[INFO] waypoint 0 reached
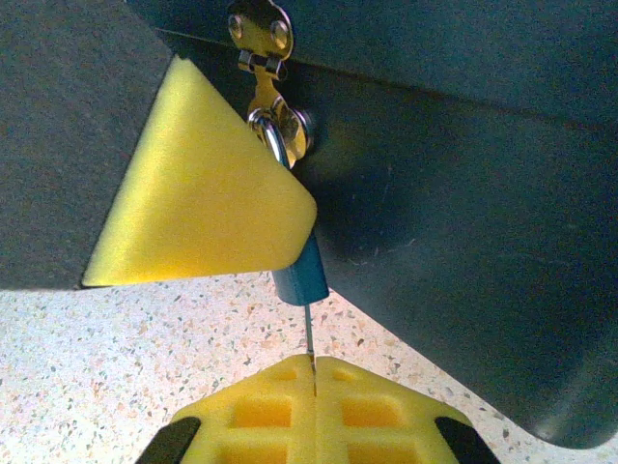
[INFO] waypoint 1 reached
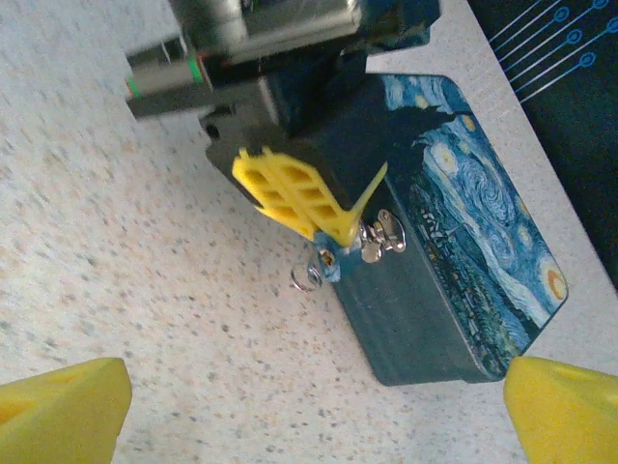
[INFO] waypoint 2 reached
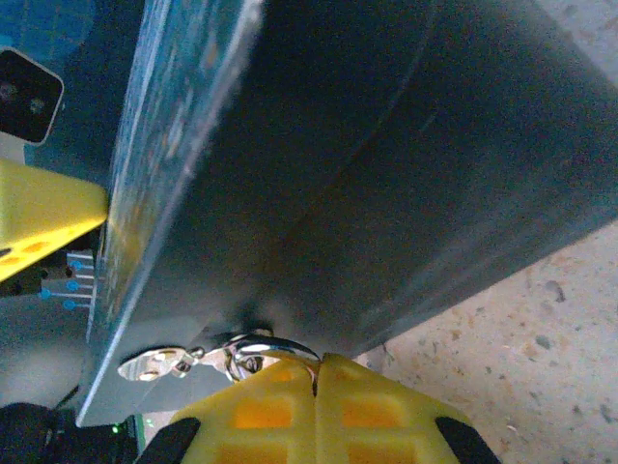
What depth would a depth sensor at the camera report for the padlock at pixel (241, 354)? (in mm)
84

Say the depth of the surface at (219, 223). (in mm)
51

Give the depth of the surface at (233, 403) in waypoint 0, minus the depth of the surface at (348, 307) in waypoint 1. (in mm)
-163

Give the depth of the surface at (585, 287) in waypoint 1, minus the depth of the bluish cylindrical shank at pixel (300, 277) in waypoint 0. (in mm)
353

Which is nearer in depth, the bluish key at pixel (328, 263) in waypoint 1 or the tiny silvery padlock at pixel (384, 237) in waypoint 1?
bluish key

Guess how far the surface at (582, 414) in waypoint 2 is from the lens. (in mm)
68

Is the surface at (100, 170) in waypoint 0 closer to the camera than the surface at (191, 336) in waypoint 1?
Yes

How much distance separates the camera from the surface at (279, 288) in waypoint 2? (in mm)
70

